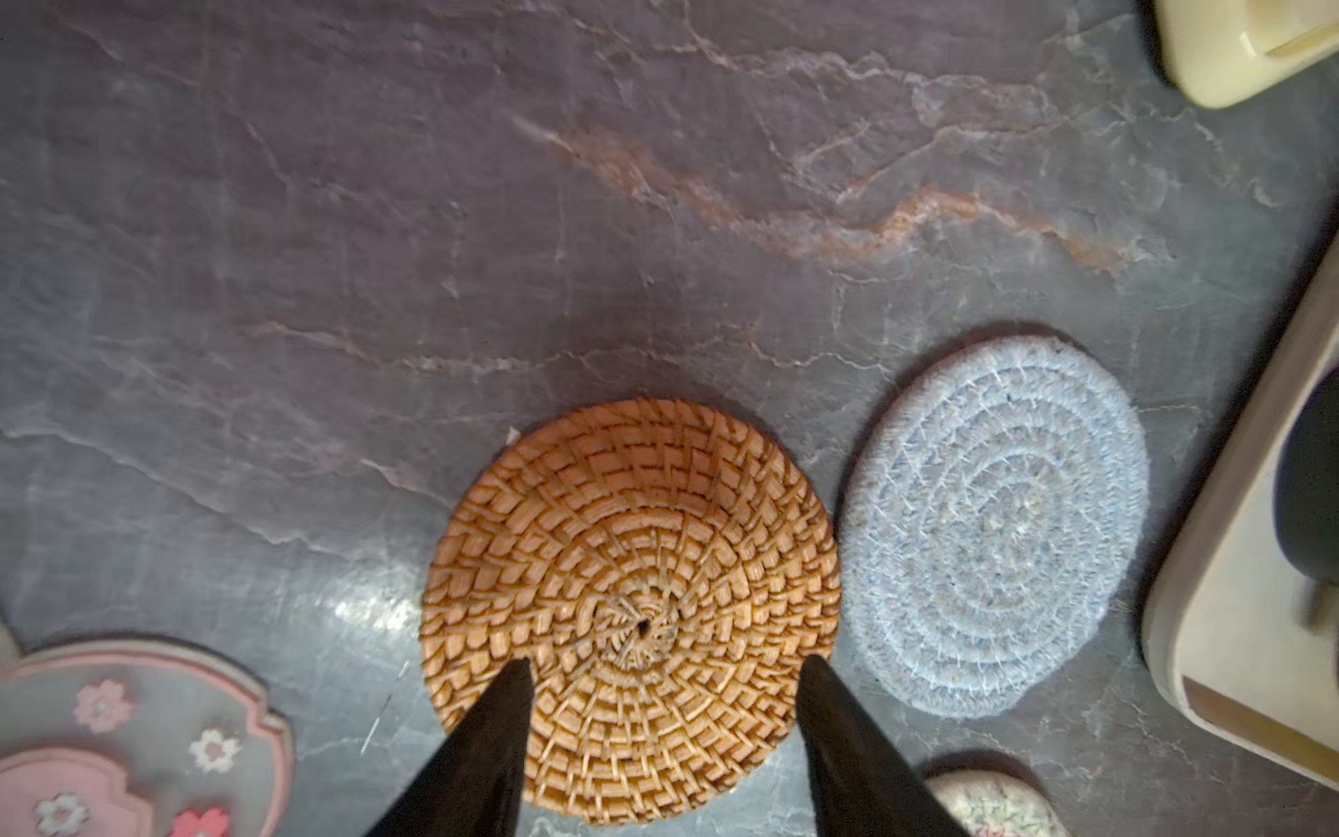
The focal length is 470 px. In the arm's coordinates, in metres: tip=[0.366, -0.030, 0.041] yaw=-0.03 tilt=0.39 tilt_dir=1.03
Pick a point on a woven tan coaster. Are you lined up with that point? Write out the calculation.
Woven tan coaster: at (630, 609)
Spot straight below the gripper: (639, 611)
Error right in the picture: about -0.003 m
Error up in the picture: about 0.000 m
Picture right, in the arm's axes = (cos(yaw), sin(yaw)) = (cos(-0.03), sin(-0.03)) = (1.000, -0.030)
Picture up, in the arm's axes = (-sin(yaw), cos(yaw)) = (0.030, 1.000)
Move = error right * picture right + error up * picture up = -0.003 * (1.000, -0.030) + 0.000 * (0.030, 1.000) = (-0.003, 0.000) m
Goal = tip + move = (0.366, -0.030) + (-0.003, 0.000) = (0.363, -0.030) m
Distance to move = sqrt((-0.003)^2 + 0.000^2) = 0.003 m
Lined up (within 0.02 m)? 0.003 < 0.02, so yes
